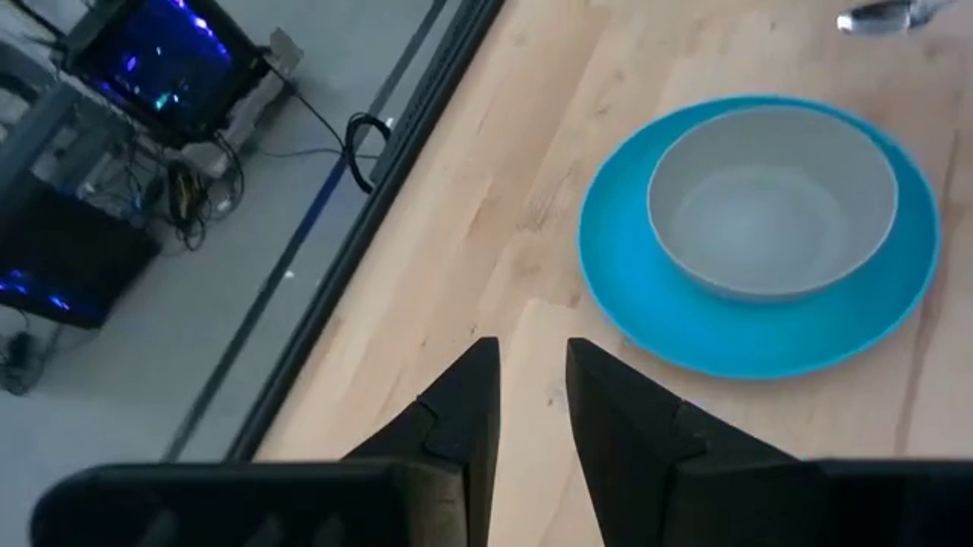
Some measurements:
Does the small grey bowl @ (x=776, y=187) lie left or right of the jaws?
right
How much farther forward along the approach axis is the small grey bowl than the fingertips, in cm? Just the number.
30.6
